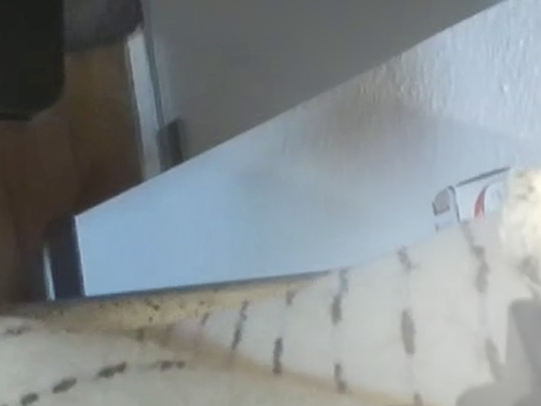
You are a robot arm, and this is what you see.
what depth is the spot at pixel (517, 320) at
156 millimetres
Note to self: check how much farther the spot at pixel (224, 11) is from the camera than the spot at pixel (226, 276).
379 millimetres
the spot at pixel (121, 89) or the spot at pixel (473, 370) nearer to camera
The spot at pixel (473, 370)
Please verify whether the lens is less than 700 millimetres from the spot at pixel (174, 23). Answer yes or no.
No
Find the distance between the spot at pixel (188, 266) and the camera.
1030 millimetres
